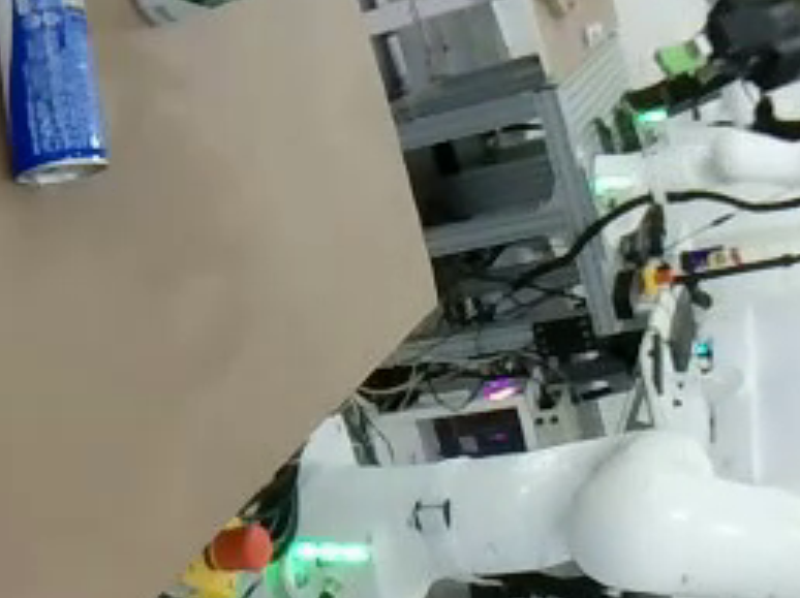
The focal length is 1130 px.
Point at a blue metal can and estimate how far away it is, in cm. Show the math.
Position in the image: (54, 103)
Opposite edges: (2, 68), (91, 55)
Size in the image = sqrt((91 - 2)**2 + (68 - 55)**2) = 90 px
Real size ~ 4.9 cm
Depth = focal length * real size / size in the image = 1130 * 4.9 / 90 = 61.5 cm
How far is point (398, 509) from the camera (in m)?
1.03
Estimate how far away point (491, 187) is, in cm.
282.6
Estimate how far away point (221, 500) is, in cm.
76.4
